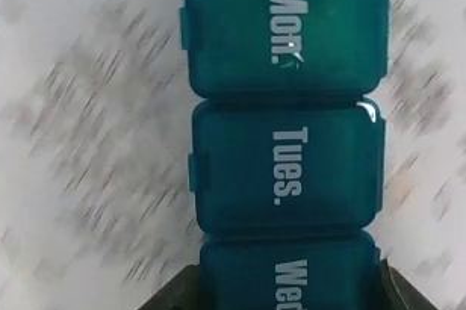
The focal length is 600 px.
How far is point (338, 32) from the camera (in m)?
0.117
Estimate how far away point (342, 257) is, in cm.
13.1
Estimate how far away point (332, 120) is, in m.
0.122
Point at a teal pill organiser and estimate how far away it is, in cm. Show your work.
Location: (282, 21)
Opposite edges: (183, 22), (388, 22)
Apparent span = 388 − 183 = 205 px
Physical span ≈ 4.1 cm
Depth = focal length × physical span / apparent span = 600 × 4.1 / 205 = 12.0 cm
